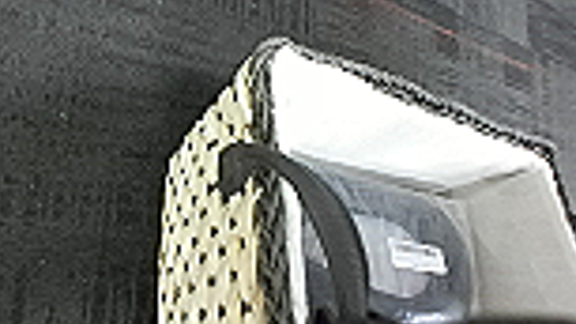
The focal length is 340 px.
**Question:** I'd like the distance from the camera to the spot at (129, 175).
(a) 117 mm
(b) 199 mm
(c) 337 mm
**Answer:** c

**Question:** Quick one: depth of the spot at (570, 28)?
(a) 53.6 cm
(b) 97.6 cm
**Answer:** b

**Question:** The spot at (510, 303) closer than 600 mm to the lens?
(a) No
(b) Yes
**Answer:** b

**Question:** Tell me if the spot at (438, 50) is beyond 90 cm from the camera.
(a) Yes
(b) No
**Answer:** b

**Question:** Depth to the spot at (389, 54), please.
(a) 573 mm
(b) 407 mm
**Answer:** a

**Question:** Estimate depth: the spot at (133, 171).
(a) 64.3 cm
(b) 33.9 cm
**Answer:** b

